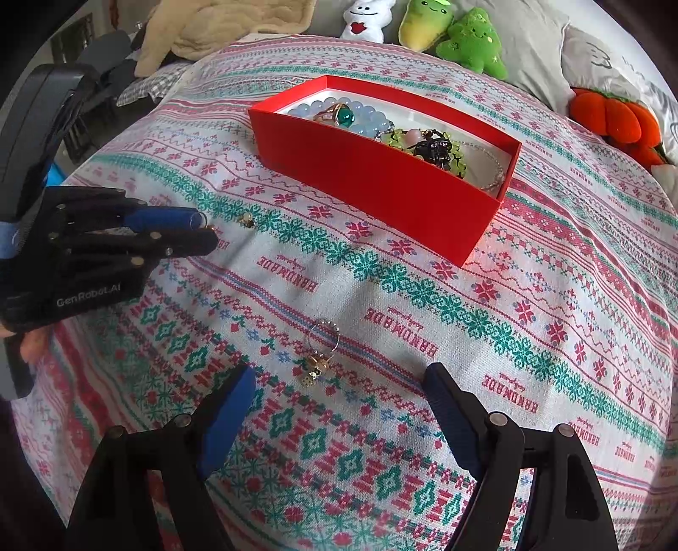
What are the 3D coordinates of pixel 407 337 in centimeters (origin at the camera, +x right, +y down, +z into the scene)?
(3.3, 1.9, 12.3)

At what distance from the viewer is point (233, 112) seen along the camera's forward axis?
0.710 ft

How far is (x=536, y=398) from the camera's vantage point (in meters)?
0.105

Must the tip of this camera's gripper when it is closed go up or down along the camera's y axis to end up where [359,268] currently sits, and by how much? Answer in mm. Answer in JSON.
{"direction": "up", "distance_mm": 52}

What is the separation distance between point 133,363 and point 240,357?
67mm

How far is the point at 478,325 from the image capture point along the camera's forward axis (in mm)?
124

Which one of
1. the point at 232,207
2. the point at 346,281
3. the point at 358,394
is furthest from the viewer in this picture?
the point at 232,207

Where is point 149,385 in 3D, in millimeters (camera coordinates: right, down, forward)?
(-98, 45, 103)

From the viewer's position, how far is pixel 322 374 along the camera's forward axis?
118 millimetres

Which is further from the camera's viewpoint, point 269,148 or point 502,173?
point 269,148

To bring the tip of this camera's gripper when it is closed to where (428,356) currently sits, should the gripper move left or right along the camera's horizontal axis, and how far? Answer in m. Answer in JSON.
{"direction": "right", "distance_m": 0.042}

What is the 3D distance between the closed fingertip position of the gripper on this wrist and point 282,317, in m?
0.040

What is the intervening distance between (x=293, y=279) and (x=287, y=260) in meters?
0.014

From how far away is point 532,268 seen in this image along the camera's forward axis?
0.143 m

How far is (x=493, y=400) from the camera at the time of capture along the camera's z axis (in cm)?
10.8

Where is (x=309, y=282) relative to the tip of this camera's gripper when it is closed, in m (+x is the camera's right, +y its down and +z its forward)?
(-0.017, -0.045, 0.010)

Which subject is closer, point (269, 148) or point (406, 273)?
point (406, 273)

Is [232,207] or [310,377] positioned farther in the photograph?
[232,207]

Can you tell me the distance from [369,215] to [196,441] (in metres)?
0.153

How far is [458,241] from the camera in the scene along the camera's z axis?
132mm

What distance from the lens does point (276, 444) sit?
3.88 inches

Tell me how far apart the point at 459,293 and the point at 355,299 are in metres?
0.059

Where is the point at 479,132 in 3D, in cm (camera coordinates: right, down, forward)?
(10.2, -12.0, 14.2)

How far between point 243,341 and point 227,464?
0.061 m

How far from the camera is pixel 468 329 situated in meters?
0.124

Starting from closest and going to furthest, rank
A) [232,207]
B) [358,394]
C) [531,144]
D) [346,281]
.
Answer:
[358,394] → [346,281] → [232,207] → [531,144]

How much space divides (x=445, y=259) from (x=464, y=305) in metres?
0.032
